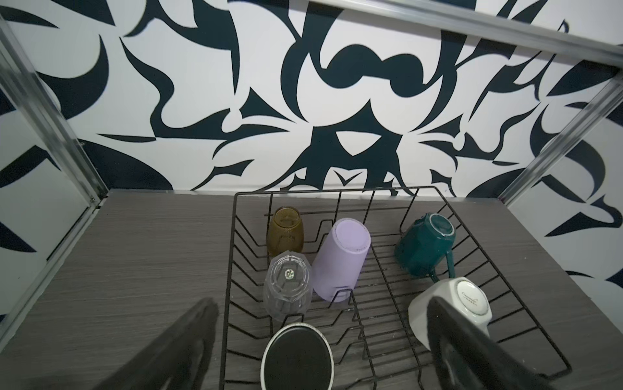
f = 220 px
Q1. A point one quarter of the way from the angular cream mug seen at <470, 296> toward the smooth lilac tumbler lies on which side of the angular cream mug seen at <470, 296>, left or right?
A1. left

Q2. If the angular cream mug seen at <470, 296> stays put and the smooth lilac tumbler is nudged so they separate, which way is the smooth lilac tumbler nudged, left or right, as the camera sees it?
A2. left

